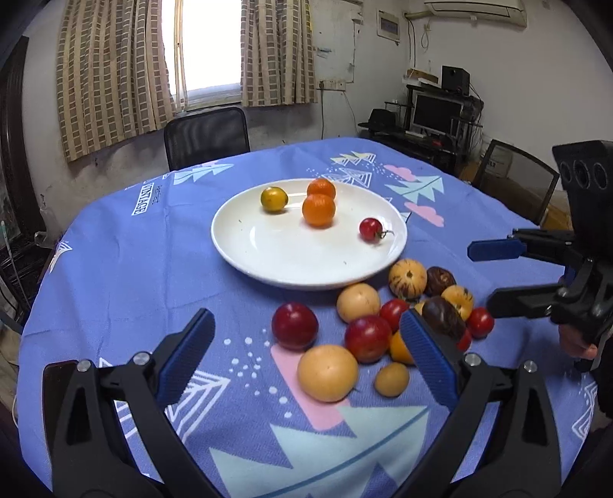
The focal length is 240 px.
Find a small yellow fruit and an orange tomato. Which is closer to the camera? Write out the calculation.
Small yellow fruit: at (273, 199), depth ≈ 34.5 cm
Orange tomato: at (318, 208), depth ≈ 30.9 cm
Comparison: 30.9 < 34.5
Closer: orange tomato
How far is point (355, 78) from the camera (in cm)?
138.3
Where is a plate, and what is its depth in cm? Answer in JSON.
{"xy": [277, 249], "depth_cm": 29.3}
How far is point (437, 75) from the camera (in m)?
1.300
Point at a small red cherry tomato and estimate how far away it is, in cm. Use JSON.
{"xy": [479, 322], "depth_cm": 17.3}
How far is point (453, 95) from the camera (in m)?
1.163
